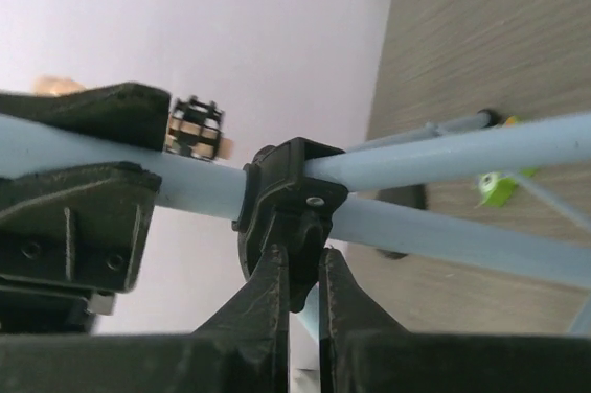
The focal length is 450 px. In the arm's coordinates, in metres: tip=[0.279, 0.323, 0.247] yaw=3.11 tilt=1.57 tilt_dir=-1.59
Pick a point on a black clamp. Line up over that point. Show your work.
Black clamp: at (287, 194)
Going straight down, the gripper lands at: (307, 258)
Gap right in the picture ~ 0.014 m (measured in the arm's xy plane; from this camera angle, the point appears left of the landing spot)
Gap up in the picture ~ 0.013 m
Picture right, in the arm's axes = (cos(yaw), sin(yaw)) = (cos(3.11), sin(3.11)) = (-1.000, 0.032)
Picture up, in the arm's axes = (-sin(yaw), cos(yaw)) = (-0.032, -1.000)
Move = gap right * picture right + gap up * picture up = 0.014 * (-1.000, 0.032) + 0.013 * (-0.032, -1.000) = (-0.014, -0.013) m
Target = tip + move = (0.279, 0.323) + (-0.014, -0.013) = (0.265, 0.310) m
Length of the move = sqrt((-0.014)**2 + (-0.013)**2) = 0.019 m
Lined up already (within 0.02 m)? 0.019 < 0.02, so yes
